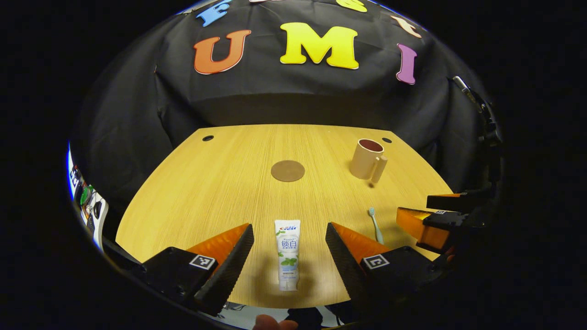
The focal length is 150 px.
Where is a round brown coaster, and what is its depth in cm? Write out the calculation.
Pixel: (288, 171)
Edge pixels: (271, 170), (304, 170)
Size in the image = 304 - 271 = 33 px
Real size ≈ 9.0 cm
Distance = focal length · real size / size in the image = 150 · 9.0 / 33 = 40.9 cm
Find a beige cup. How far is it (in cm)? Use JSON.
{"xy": [369, 161], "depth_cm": 32.7}
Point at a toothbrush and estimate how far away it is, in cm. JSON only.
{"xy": [372, 210], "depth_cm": 27.4}
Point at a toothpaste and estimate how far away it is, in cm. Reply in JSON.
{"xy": [286, 226], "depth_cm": 24.2}
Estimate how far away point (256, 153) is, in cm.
47.2
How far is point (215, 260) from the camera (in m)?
0.07
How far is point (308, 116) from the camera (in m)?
0.74
